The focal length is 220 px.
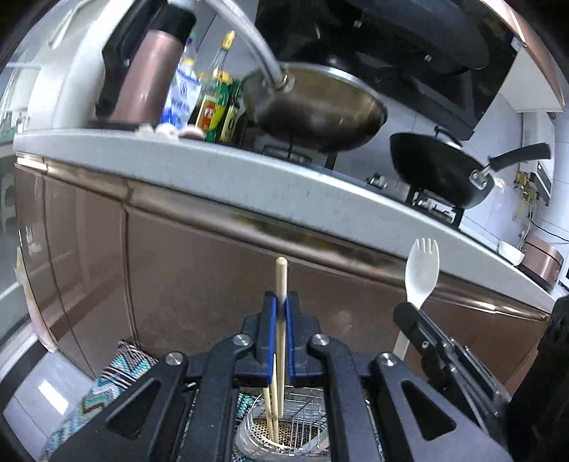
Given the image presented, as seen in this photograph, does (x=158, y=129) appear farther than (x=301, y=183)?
Yes

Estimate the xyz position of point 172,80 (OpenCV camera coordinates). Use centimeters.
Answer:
(-19.4, -28.2, 27.4)

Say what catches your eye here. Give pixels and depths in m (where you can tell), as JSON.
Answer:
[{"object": "black wok", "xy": [440, 170], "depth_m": 0.361}, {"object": "brown kettle", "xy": [139, 81], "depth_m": 0.213}, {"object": "patterned cloth", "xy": [106, 383]}, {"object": "wooden chopstick", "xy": [281, 280], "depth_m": 0.117}, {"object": "metal wire utensil basket", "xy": [301, 423]}, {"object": "spork", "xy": [423, 270], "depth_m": 0.137}]

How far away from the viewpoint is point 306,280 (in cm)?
21.0

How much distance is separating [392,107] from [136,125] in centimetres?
78.3

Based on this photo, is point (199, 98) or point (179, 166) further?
point (199, 98)

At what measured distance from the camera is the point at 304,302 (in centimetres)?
21.9

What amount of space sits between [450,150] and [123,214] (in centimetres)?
55.5

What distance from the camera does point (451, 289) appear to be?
203 millimetres

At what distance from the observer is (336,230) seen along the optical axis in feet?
0.611

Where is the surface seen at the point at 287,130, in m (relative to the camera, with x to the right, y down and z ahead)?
(0.012, -0.215, 0.395)

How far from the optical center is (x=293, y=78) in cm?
27.6

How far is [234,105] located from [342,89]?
1.426ft

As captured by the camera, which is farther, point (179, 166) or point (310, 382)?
point (179, 166)

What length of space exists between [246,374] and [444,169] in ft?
1.637

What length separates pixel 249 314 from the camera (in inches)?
9.06

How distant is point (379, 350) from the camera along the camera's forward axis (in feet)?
0.789

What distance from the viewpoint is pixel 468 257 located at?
0.183 metres
